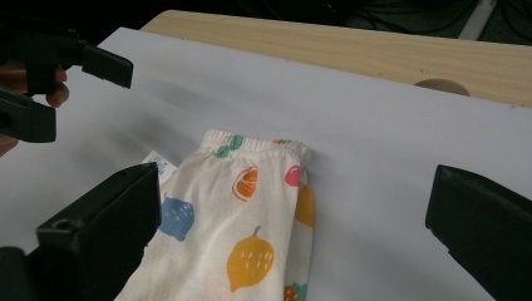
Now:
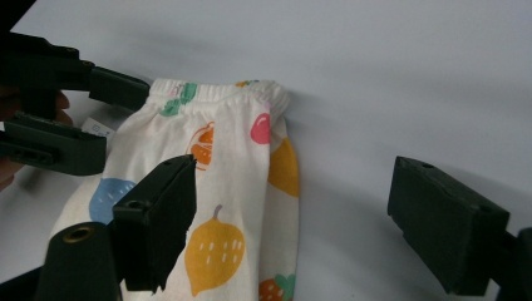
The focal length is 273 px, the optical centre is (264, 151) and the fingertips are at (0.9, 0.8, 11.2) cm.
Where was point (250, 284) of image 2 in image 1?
[276, 285]
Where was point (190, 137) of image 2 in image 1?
[236, 175]
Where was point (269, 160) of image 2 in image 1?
[297, 198]
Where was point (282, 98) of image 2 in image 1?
[307, 155]
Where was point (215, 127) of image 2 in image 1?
[258, 170]
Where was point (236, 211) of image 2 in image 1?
[270, 231]
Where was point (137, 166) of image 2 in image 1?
[194, 192]
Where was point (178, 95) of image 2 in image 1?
[228, 143]
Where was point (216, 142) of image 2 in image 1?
[259, 181]
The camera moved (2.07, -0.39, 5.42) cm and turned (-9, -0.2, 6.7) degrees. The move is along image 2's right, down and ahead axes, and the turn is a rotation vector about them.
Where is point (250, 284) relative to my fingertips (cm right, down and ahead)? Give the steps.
Match in image 1: (276, 285)
Lens distortion: small
Corrected for the turn = (276, 285) rotated by (9, 0.2, -6.7) degrees = (288, 233)
Disparity in y = 233 - 284 = -51 px
Pixels from centre = 233 - 151 = 82 px
Depth = (focal length · move down - pixels from centre · move ahead) / disparity = (273 · (-0.39) - 82 · 5.42) / (-51) = (-106.47 - 444.44) / (-51) = -550.91 / (-51) = 10.8 cm
Right of the camera = (x - centre x) · depth / focal length = (250 - 264) · 10.8 / 273 = -0.6 cm
Down from the camera = (y - centre y) · depth / focal length = (284 - 151) · 10.8 / 273 = 5.3 cm
From the fingertips = (right, down, depth) - fingertips = (-0.6, 5.3, 10.8) - (0.9, 0.8, 11.2) = (-1.5, 4.5, -0.4) cm
Between the fingers? no
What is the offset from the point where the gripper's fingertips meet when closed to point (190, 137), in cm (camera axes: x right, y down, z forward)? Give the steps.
Match in image 1: (236, 175)
Lens distortion: small
Corrected for the turn = (236, 175) rotated by (9, 0.2, -6.7) degrees = (238, 135)
Disparity in x = 238 - 190 = 48 px
Pixels from centre = 238 - 264 = -26 px
Depth = (focal length · move right - pixels from centre · move ahead) / disparity = (273 · 2.07 - (-26) · 5.42) / 48 = (565.11 - (-140.92)) / 48 = 706.03 / 48 = 14.7 cm
Right of the camera = (x - centre x) · depth / focal length = (190 - 264) · 14.7 / 273 = -4.0 cm
Down from the camera = (y - centre y) · depth / focal length = (137 - 151) · 14.7 / 273 = -0.8 cm
From the fingertips = (right, down, depth) - fingertips = (-4.0, -0.8, 14.7) - (0.9, 0.8, 11.2) = (-4.9, -1.6, 3.5) cm
Between the fingers? no
